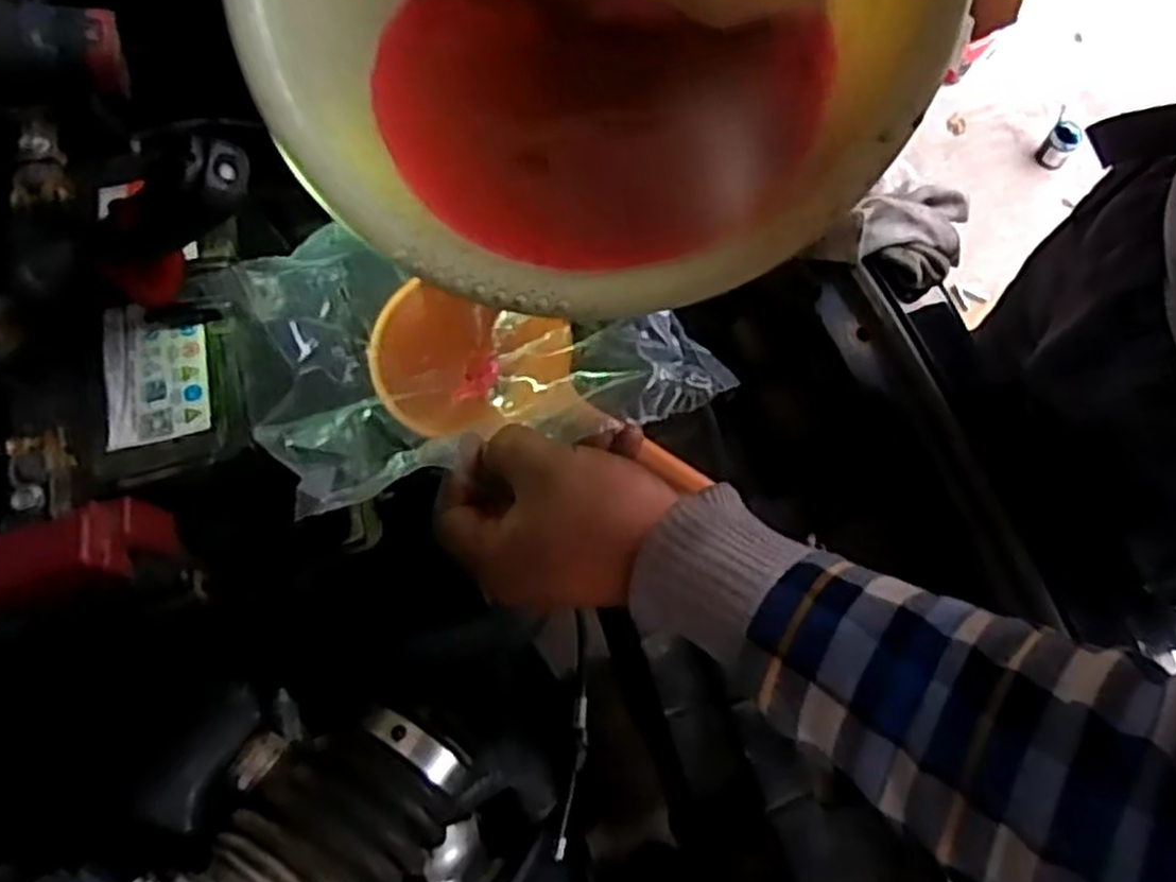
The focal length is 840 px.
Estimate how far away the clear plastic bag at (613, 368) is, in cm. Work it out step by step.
Opposite edges: (249, 430), (673, 316)
Physical span: about 23.5 cm
Apparent span = sqrt((673 - 249)^2 + (430 - 316)^2) = 439 px
Depth = focal length * physical span / apparent span = 840 * 23.5 / 439 = 45.0 cm
